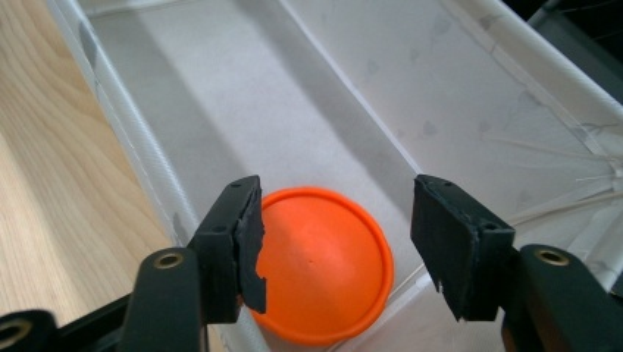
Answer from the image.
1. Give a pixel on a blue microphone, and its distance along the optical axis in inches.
No blue microphone in view.
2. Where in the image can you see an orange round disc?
(328, 260)
